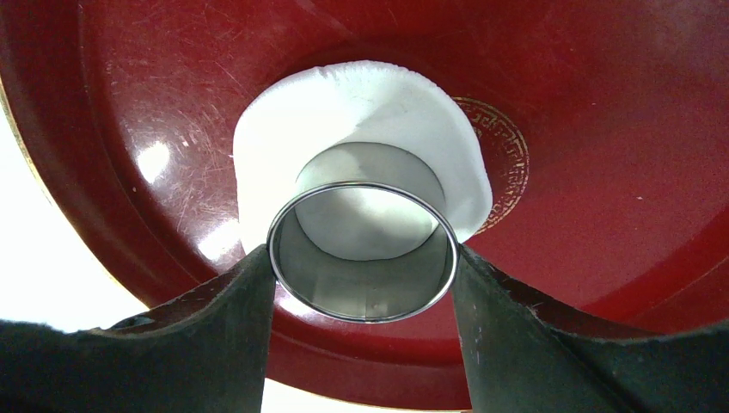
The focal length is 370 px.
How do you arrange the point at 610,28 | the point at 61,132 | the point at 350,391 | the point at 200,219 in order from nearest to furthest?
the point at 610,28 < the point at 61,132 < the point at 200,219 < the point at 350,391

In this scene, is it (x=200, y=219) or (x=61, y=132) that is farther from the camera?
(x=200, y=219)

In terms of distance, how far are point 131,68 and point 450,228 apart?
12.7cm

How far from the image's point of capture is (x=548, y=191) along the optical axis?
15.3 centimetres

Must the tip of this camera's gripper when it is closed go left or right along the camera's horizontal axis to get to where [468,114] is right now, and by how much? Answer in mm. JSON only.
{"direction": "right", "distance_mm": 37}

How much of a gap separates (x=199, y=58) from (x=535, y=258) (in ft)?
0.54

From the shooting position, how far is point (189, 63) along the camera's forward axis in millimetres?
130

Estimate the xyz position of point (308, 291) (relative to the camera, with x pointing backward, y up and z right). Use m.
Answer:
(-0.151, -0.034, -0.024)

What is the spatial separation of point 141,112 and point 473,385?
154 millimetres

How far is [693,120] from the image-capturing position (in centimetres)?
13.0

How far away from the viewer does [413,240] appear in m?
0.16

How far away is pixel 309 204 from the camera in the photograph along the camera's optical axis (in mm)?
152

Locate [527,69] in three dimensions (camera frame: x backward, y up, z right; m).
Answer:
(-0.125, 0.047, 0.054)

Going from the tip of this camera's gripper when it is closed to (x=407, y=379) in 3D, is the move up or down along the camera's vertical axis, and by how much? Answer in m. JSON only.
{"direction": "down", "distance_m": 0.085}

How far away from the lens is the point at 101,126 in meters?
0.15

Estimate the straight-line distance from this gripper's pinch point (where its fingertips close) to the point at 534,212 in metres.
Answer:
0.07

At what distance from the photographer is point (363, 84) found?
0.400 feet

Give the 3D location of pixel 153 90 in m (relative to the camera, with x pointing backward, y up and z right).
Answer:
(-0.137, 0.044, -0.080)

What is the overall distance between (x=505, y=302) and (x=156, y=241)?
0.541 feet

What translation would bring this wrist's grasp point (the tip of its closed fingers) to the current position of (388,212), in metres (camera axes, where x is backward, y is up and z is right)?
(-0.001, 0.016, 0.009)

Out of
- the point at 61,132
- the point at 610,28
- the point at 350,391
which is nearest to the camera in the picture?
the point at 610,28

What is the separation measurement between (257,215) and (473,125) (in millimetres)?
97

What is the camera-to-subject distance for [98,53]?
0.425ft

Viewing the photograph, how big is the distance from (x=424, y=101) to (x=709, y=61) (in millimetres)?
92

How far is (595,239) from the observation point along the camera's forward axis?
16.6cm

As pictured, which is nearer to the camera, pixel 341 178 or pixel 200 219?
pixel 341 178
